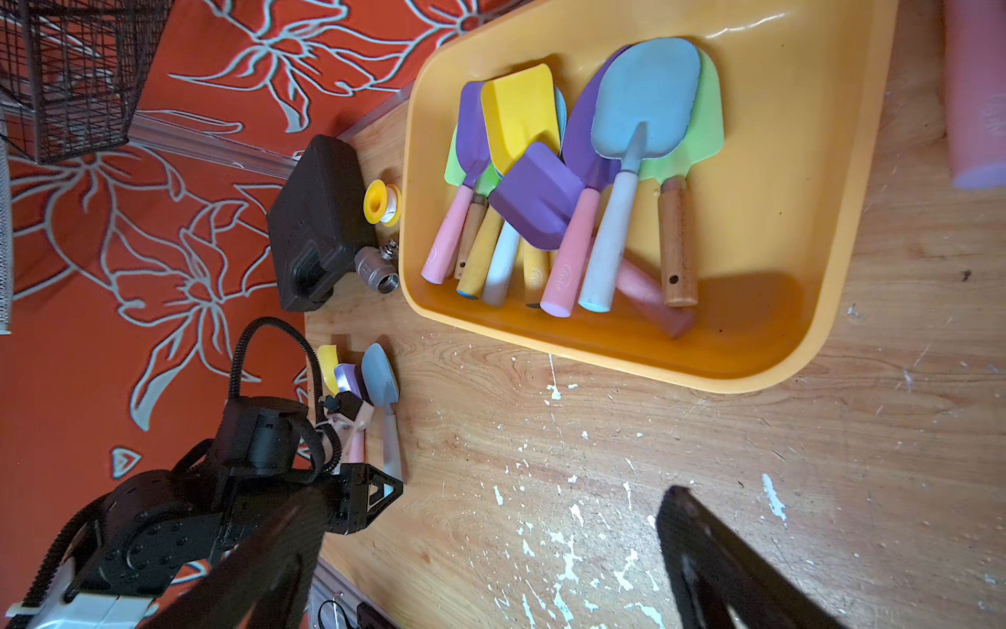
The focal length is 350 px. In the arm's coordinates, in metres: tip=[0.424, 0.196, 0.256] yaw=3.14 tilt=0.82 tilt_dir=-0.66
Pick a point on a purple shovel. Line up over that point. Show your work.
Purple shovel: pixel (473, 142)
Going straight down, the gripper lands at: (689, 379)
Offset right in the picture ≈ -0.200 m
Offset up in the picture ≈ 0.216 m
Picture right, in the arm's axes = (cos(yaw), sin(yaw)) = (cos(3.14), sin(3.14)) = (-1.000, 0.002)
Picture up, in the arm's axes = (-sin(yaw), cos(yaw)) = (-0.002, -1.000)
Move = offset right × picture right + offset up × picture up = -0.200 × (-1.000, 0.002) + 0.216 × (-0.002, -1.000) = (0.200, -0.216) m
Goal = tip + move = (0.424, 0.196) + (0.200, -0.216) = (0.624, -0.020) m
Distance to move = √(0.200² + (-0.216)²) = 0.294 m
Lined up before the move (within 0.02 m)? 0.294 ≥ 0.02, so no
